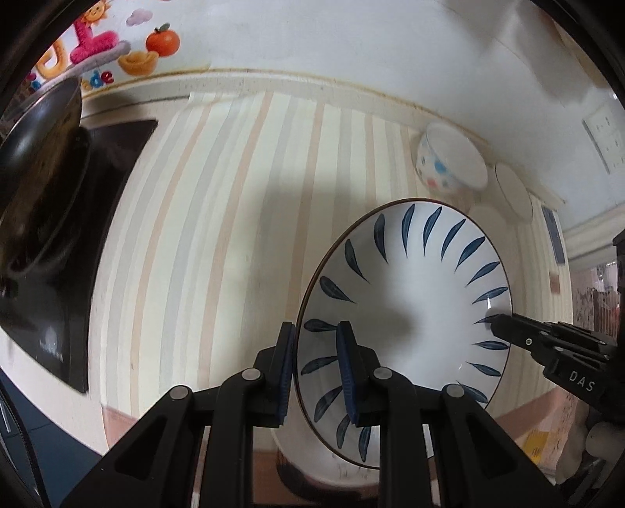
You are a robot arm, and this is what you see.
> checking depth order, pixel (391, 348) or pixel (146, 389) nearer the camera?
Pixel (391, 348)
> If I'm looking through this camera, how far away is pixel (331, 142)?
0.316 metres
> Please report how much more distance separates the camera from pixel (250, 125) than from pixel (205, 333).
0.080 metres
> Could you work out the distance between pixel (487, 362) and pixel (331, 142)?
0.333 metres
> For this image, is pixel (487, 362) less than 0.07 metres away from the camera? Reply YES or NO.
NO
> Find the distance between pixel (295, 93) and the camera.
0.326 metres
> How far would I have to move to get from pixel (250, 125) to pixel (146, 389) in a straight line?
0.377 metres
